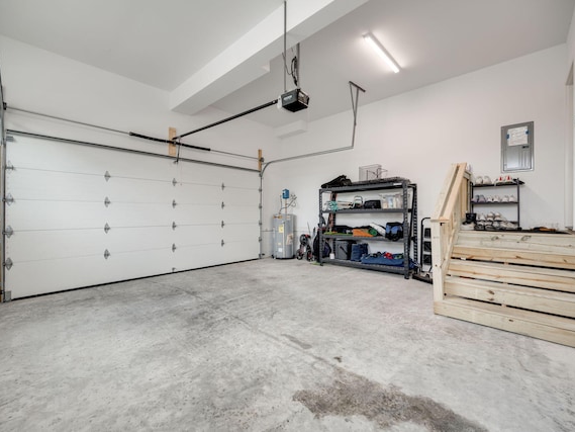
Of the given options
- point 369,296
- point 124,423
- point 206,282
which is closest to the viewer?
point 124,423

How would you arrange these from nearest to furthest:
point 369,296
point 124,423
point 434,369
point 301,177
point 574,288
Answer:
point 124,423 < point 434,369 < point 574,288 < point 369,296 < point 301,177

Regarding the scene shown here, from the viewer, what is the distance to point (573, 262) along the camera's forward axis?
9.87ft

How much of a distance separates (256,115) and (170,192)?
3.13 m

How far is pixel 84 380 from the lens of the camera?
180 cm

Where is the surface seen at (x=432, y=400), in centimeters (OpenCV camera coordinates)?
(91, 117, 171)

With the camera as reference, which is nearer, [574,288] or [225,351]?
[225,351]

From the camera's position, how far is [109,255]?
4.50 m

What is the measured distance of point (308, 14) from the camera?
2.92 metres

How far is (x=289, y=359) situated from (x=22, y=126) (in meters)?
5.00

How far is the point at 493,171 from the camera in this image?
4.84 metres

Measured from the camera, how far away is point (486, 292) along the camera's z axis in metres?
3.06

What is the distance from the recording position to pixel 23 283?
3640 millimetres

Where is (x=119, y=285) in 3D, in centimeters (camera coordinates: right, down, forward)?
(-295, 122, 436)

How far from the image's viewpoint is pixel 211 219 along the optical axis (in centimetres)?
611

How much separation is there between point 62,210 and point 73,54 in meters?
2.57

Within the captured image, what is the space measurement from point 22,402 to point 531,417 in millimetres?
3110

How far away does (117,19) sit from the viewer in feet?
11.0

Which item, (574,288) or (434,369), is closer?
(434,369)

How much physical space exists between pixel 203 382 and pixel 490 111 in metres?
6.07

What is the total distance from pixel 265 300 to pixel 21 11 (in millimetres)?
4931

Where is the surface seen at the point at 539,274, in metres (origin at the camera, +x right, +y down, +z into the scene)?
(2.73, 0.64, 3.00)

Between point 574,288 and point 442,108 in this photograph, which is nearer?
point 574,288
